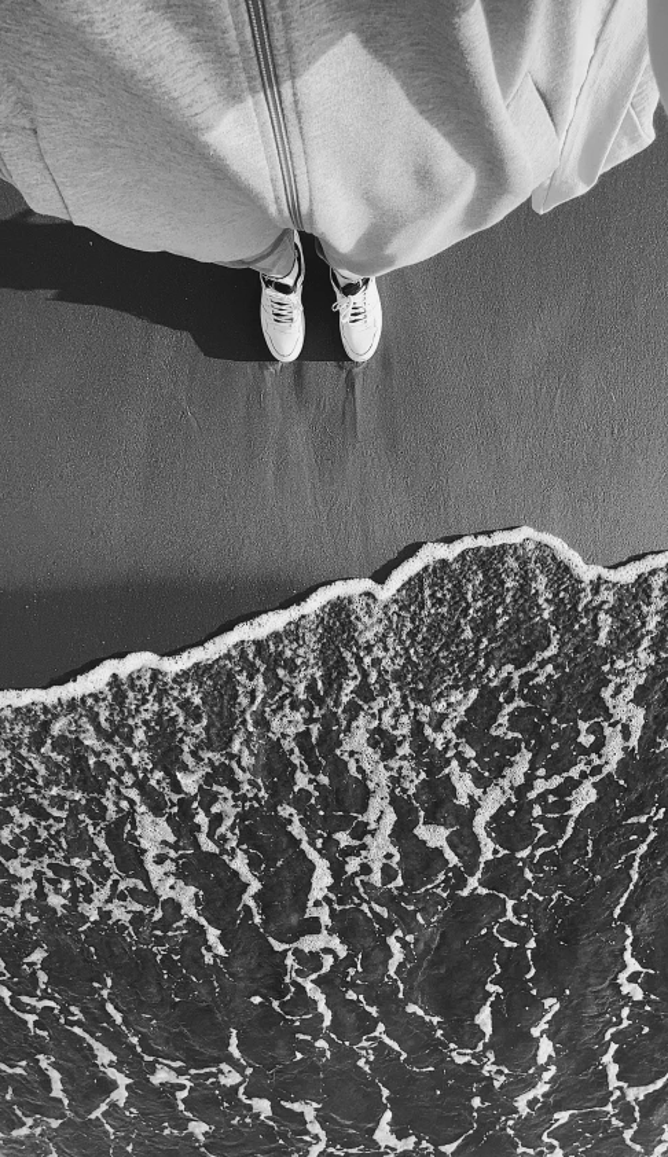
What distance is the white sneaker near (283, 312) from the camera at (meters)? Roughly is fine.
Roughly 2.0 meters
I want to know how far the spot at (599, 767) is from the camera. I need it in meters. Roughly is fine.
Roughly 2.2 meters
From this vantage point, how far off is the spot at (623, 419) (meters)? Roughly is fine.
Roughly 2.2 meters
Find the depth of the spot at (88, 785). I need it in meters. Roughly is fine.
Roughly 2.2 meters
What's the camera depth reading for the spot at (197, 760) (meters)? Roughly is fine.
Roughly 2.2 meters
